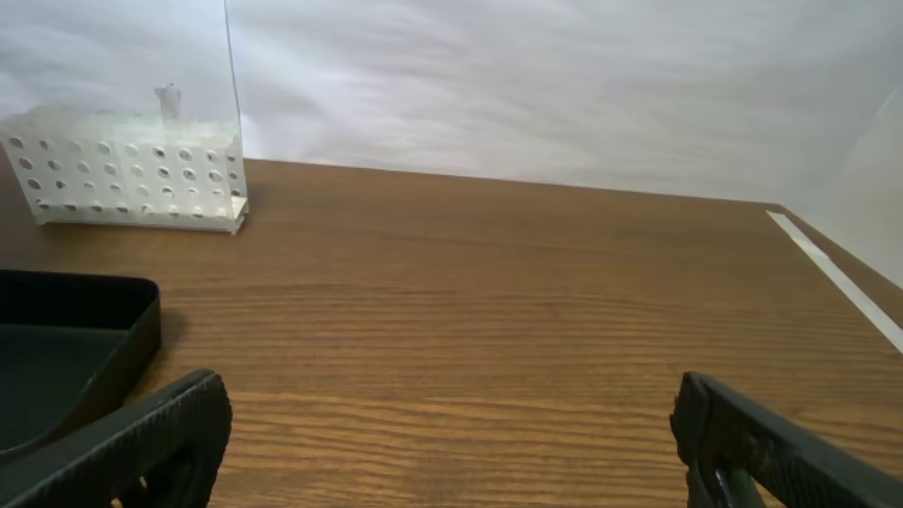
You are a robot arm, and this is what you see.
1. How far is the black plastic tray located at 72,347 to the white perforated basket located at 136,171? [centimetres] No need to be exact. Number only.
18
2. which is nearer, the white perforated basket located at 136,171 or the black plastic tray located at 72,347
black plastic tray
